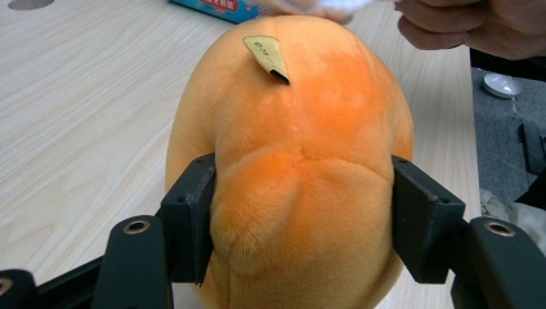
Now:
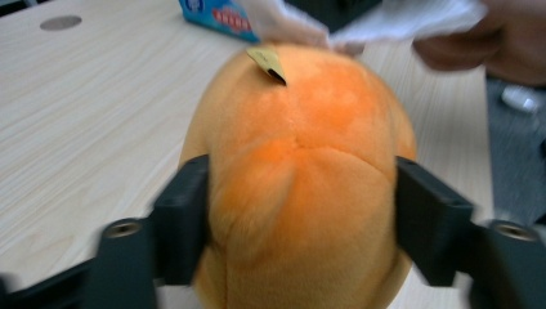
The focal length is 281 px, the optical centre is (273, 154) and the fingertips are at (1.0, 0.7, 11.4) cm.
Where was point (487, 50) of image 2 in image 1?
[476, 22]
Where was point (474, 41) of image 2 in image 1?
[461, 9]
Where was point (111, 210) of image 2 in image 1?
[94, 196]
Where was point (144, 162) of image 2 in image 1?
[128, 147]
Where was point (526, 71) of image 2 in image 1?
[512, 45]
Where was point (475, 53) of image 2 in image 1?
[465, 25]
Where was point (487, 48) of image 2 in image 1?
[474, 18]
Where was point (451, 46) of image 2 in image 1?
[439, 17]
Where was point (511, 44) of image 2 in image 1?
[497, 13]
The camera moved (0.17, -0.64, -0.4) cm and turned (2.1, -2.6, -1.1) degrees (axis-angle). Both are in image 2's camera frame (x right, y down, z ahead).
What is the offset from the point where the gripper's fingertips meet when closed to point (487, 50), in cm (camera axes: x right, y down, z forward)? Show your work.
In image 1: (476, 22)
Lens distortion: small, but the point shifts too little to triangulate reliably
Depth by eye ≈ 16.1 cm
Right of the camera ≈ 12.5 cm
Down from the camera ≈ -6.0 cm
From the fingertips = (right, down, depth) - fingertips = (12.5, -6.0, 16.1) - (1.0, 0.7, 11.4) = (11.5, -6.7, 4.7) cm
Between the fingers? no
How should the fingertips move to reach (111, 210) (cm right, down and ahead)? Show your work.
In image 1: (94, 196)
Lens distortion: small
Corrected for the turn = (94, 196) rotated by (-2.1, 2.6, 1.1) degrees = (110, 202)
Shift in y = 202 - 210 = -8 px, too small to triangulate
Depth by eye ≈ 18.2 cm
Right of the camera = (x - centre x) × depth / focal length = (111 - 273) × 18.2 / 281 = -10.5 cm
Down from the camera = (y - centre y) × depth / focal length = (210 - 154) × 18.2 / 281 = 3.6 cm
From the fingertips = (right, down, depth) - fingertips = (-10.5, 3.6, 18.2) - (1.0, 0.7, 11.4) = (-11.5, 2.9, 6.8) cm
Between the fingers? no
